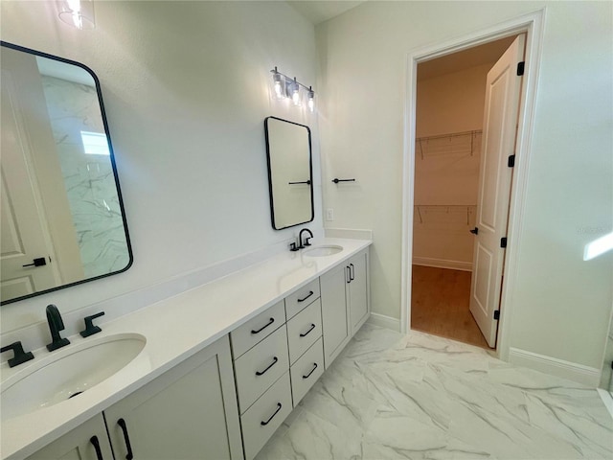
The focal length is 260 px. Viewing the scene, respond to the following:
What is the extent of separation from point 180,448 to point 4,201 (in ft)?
3.58

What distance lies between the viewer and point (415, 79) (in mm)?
2033

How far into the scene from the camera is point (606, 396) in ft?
5.32

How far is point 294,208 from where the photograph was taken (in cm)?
222

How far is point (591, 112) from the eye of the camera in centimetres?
149

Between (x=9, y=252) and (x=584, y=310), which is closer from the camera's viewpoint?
(x=9, y=252)

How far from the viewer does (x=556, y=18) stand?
1.49 m

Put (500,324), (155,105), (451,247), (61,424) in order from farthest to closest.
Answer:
(451,247), (500,324), (155,105), (61,424)

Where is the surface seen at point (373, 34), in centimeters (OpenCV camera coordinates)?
(54, -157, 209)

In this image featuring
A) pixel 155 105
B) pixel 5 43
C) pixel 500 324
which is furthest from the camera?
pixel 500 324

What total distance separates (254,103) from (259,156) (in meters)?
0.37

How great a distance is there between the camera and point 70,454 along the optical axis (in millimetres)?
705

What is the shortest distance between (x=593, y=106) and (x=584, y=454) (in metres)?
1.86

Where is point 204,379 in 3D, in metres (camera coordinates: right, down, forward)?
(-0.40, 0.59, 1.03)

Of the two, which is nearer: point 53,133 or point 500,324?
point 53,133

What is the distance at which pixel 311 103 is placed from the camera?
2346 mm

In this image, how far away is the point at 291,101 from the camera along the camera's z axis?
2.13 m

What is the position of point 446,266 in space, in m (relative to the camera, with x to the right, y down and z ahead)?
(2.19, 0.58, 4.05)

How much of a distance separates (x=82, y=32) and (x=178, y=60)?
41cm

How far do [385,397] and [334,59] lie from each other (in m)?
2.68

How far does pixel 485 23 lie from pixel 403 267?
71.2 inches

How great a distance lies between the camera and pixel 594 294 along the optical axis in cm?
162
